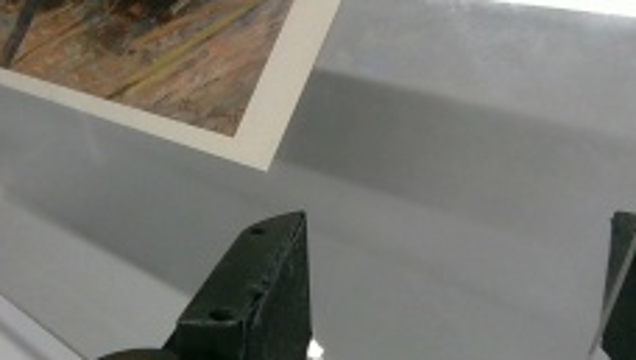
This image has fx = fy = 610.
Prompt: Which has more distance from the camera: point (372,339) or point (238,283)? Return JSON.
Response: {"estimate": "point (372,339)"}

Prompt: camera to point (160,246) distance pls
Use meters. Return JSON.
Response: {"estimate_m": 0.231}

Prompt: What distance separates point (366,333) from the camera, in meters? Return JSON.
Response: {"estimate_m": 0.178}

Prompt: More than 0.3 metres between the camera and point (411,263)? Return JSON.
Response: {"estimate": false}

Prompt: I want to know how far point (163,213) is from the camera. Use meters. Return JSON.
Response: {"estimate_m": 0.241}

